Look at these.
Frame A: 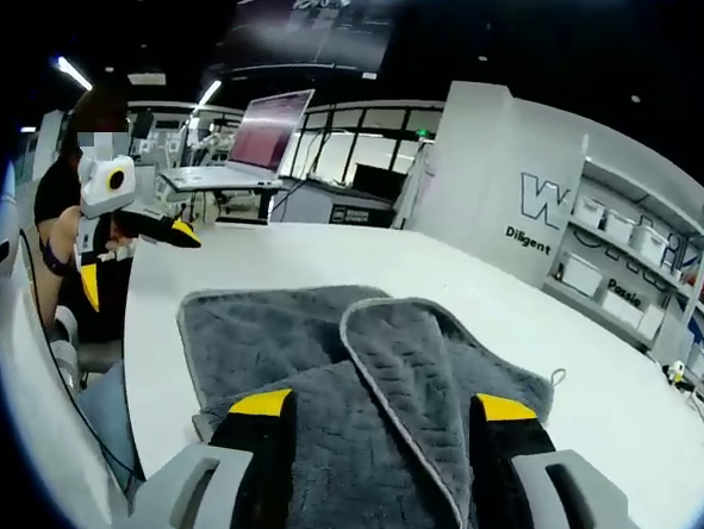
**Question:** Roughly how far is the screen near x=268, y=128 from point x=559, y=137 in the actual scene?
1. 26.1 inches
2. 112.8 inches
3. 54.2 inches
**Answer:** 2

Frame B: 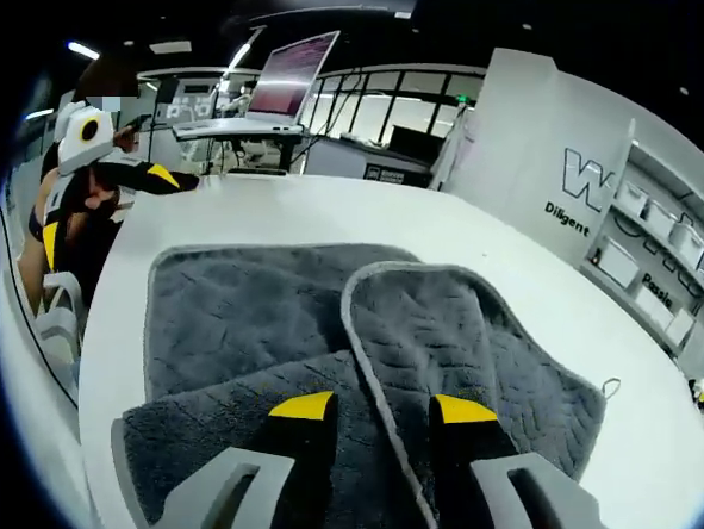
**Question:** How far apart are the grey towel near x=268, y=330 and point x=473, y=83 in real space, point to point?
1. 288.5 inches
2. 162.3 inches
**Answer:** 2

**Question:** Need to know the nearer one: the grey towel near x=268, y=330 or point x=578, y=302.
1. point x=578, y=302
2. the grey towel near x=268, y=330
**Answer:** 2

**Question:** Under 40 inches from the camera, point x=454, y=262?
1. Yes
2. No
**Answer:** 1

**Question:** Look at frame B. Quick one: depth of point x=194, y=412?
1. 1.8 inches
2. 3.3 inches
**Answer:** 2

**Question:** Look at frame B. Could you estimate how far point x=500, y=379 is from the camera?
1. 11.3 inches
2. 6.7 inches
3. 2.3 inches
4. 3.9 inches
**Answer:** 2

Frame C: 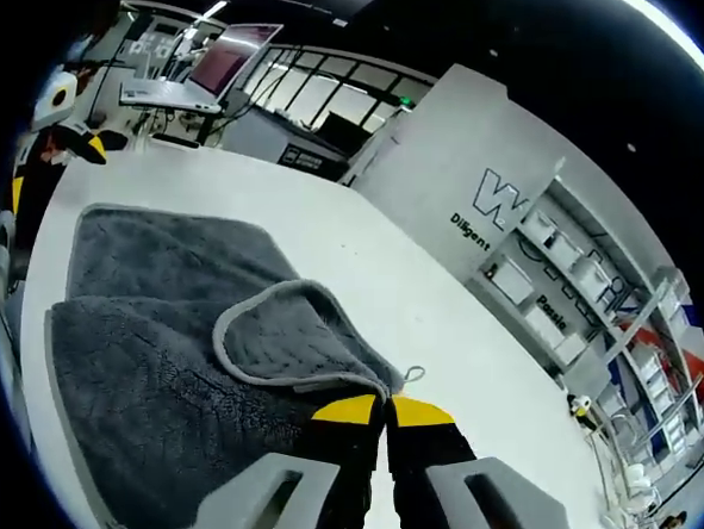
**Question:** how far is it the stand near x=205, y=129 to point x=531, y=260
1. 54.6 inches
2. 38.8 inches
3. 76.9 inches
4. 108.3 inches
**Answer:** 4

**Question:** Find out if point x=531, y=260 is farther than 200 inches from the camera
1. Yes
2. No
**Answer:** 2

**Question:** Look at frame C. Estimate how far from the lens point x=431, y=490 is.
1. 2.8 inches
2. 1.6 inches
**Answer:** 2

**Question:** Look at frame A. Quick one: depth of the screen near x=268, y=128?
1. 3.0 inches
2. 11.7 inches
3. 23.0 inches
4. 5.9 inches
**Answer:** 3

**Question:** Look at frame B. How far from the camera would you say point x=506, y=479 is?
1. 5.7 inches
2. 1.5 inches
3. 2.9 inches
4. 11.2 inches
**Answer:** 2

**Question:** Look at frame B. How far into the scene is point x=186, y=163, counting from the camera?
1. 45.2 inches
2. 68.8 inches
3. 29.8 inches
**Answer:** 2

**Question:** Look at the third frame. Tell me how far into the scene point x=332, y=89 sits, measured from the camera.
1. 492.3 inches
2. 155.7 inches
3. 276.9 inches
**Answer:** 2

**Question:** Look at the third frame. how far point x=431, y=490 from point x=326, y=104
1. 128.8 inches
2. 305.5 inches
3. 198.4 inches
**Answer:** 3

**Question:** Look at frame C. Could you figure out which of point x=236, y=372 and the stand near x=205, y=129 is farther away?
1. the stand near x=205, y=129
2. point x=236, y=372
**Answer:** 1

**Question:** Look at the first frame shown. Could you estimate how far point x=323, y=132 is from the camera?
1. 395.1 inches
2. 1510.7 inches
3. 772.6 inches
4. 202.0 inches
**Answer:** 4

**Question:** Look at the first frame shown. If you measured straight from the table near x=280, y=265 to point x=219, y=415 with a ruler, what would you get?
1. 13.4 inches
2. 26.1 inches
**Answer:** 1

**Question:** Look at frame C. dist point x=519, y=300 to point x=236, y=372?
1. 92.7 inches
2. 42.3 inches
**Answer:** 1

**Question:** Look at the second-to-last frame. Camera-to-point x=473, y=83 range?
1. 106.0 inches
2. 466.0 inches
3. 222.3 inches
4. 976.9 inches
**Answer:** 1

